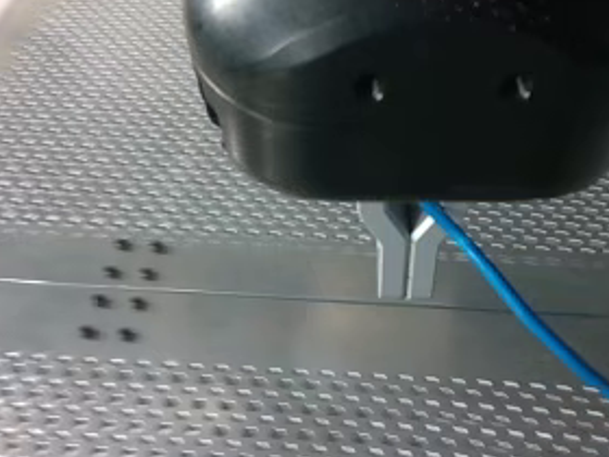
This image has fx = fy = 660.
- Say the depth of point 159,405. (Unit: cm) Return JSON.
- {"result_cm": 48.7}
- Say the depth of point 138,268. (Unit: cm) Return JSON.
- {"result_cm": 57.3}
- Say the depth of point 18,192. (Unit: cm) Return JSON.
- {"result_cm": 63.9}
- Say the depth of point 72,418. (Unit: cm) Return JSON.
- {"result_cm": 48.2}
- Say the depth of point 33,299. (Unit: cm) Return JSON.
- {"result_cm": 55.5}
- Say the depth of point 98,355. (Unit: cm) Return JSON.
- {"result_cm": 51.7}
